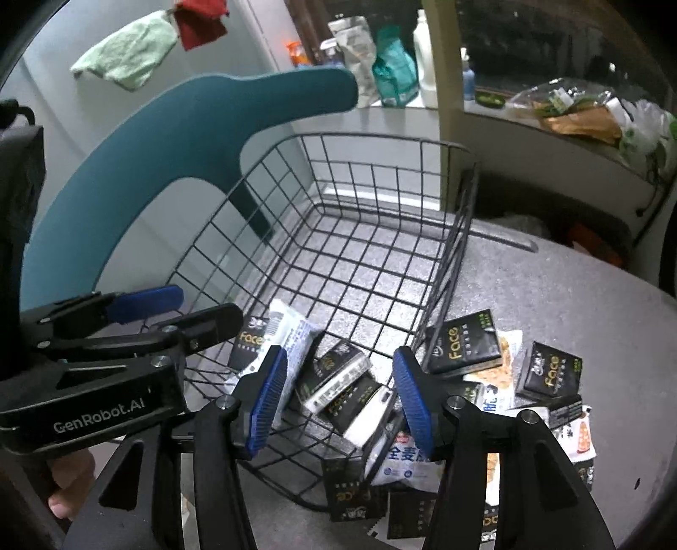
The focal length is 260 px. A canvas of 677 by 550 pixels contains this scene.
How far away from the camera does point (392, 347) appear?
0.805 ft

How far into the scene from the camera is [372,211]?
0.335 meters

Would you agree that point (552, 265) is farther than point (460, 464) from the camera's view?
Yes

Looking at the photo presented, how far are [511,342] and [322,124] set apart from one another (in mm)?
888

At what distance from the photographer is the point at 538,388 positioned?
0.170 metres

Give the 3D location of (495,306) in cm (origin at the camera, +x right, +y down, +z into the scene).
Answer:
(16.1, 1.7, 23.5)

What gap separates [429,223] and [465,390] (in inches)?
8.09

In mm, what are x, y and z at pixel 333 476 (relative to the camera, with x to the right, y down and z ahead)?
(-4, 158, 182)

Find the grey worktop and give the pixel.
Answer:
[571,305]

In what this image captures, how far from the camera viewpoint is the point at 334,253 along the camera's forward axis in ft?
1.050

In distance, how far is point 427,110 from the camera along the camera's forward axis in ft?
1.868

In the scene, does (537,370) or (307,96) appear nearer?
(537,370)

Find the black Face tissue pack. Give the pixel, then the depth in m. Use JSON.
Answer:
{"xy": [332, 374], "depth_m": 0.192}

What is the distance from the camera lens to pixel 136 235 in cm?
53.8

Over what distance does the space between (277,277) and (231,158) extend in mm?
174

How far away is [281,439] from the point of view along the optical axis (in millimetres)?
222

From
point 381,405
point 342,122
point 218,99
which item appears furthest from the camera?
point 342,122

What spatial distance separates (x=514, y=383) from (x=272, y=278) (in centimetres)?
29.9

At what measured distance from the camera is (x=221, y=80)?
0.204 metres
